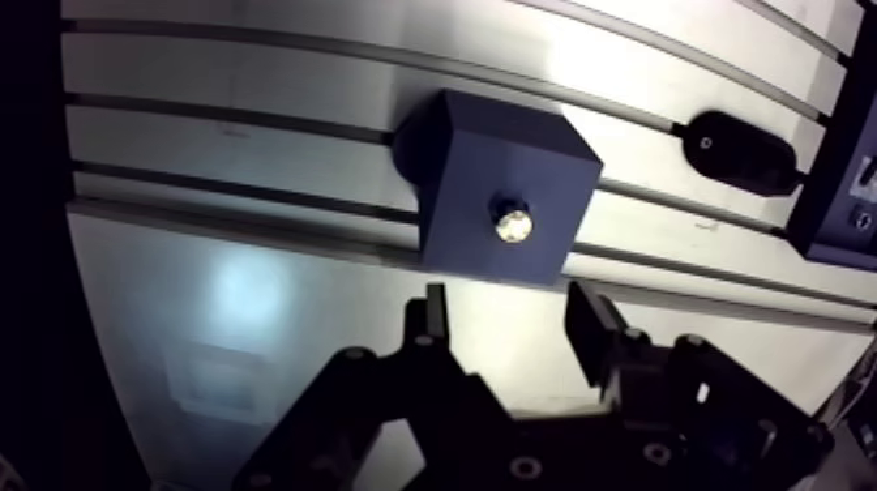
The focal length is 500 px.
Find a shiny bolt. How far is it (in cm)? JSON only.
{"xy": [512, 225], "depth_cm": 23.1}
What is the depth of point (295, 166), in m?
0.298
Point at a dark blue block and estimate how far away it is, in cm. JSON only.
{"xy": [496, 190], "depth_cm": 23.1}
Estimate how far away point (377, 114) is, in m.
0.280
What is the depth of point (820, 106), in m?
0.267
